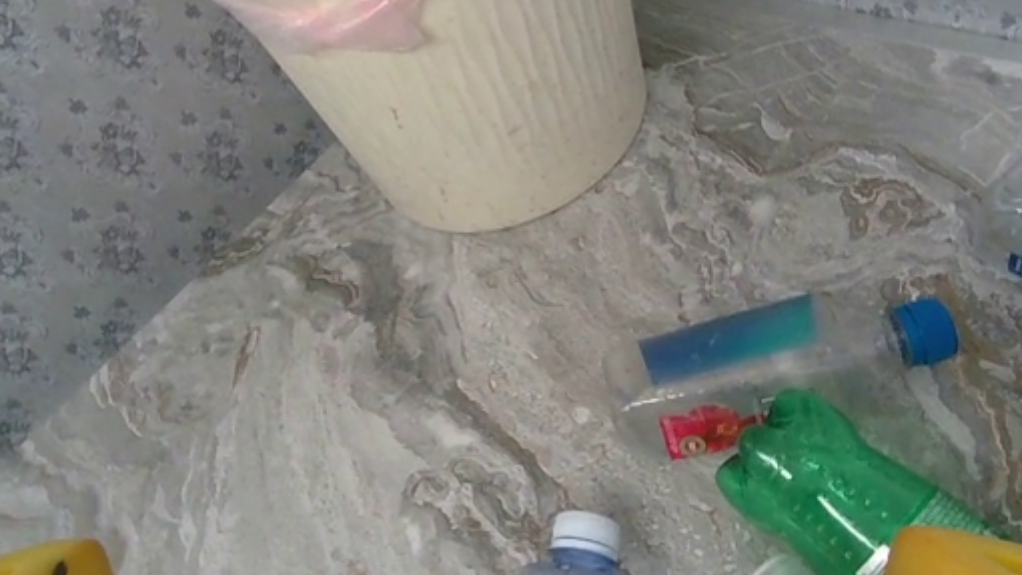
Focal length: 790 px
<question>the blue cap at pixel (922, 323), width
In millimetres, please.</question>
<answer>~25 millimetres</answer>
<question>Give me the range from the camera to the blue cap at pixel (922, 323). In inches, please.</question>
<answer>~14.2 inches</answer>
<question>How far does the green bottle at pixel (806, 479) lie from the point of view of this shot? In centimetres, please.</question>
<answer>~31.9 centimetres</answer>
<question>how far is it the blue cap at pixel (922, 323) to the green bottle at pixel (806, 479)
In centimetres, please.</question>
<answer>~10.4 centimetres</answer>
